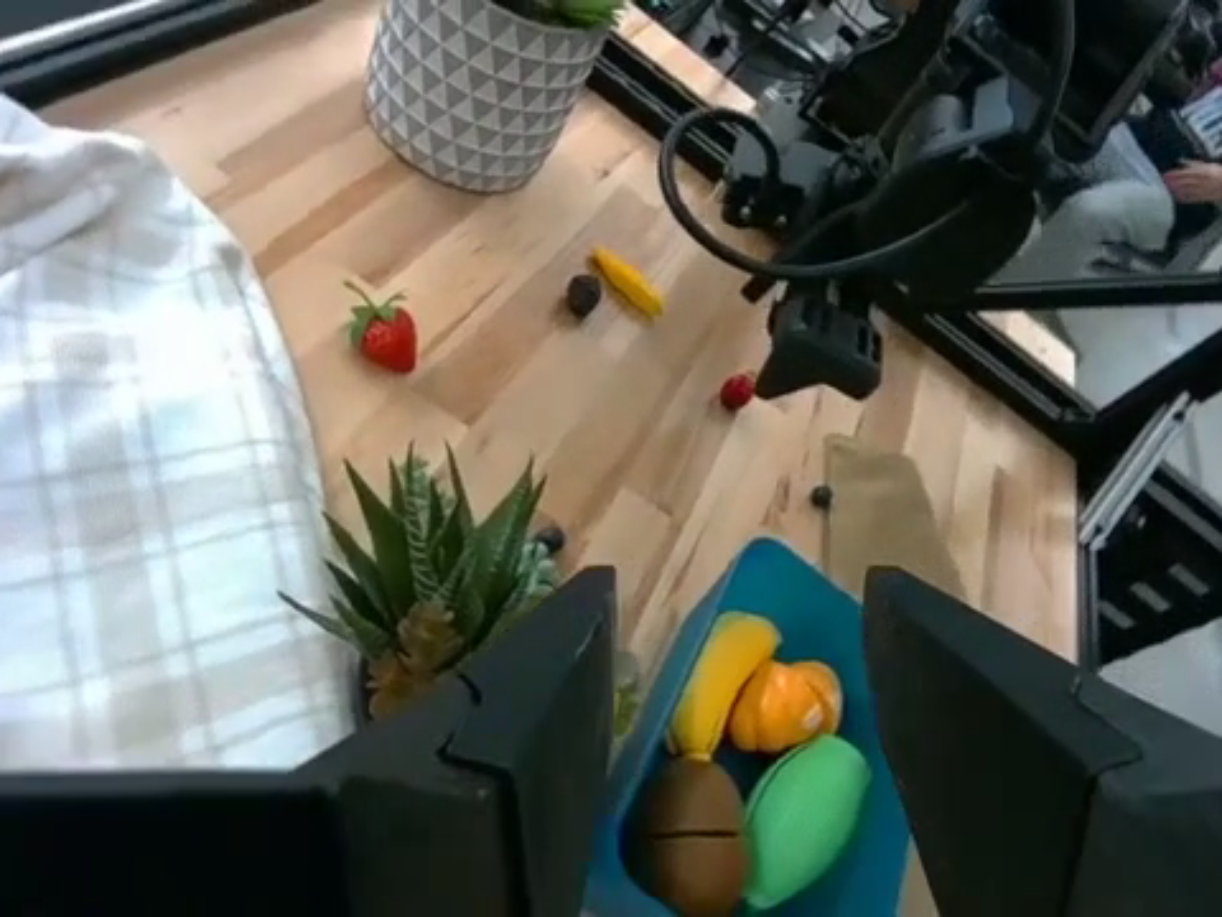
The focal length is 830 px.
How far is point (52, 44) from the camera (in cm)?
43.9
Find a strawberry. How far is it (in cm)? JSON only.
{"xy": [385, 337], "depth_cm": 43.3}
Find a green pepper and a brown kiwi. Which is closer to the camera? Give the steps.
Green pepper: at (808, 806), depth ≈ 38.0 cm
Brown kiwi: at (691, 829), depth ≈ 34.3 cm
Compare the depths: 34.3 < 38.0
Closer to the camera: brown kiwi
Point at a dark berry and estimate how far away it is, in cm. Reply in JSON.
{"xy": [586, 299], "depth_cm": 54.5}
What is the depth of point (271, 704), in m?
0.30
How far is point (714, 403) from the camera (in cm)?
57.2
